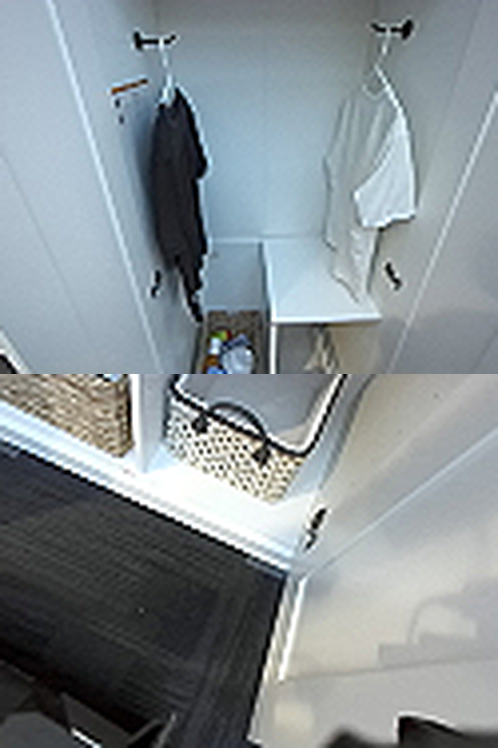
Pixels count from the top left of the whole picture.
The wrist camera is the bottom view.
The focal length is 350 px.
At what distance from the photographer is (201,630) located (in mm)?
783

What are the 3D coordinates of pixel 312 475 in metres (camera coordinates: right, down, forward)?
(0.163, -0.220, 0.901)

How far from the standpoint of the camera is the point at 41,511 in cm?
78.4

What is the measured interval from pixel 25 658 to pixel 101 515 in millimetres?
351

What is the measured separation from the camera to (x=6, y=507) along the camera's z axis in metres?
0.767

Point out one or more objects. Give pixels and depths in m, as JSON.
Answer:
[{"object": "woven basket", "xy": [69, 411], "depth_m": 0.691}]

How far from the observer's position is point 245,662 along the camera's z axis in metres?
0.785

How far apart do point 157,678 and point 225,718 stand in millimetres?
168

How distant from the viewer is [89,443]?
0.772 meters

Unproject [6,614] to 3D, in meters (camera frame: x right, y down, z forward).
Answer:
(-0.504, 0.112, 0.695)

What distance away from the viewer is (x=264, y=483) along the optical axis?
77.6 centimetres

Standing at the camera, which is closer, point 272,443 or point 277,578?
point 272,443

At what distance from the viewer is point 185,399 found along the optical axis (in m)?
0.648

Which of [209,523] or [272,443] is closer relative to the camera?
[272,443]

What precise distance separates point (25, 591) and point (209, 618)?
1.307 feet

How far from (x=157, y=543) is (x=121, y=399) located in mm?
321

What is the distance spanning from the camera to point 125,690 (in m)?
0.705
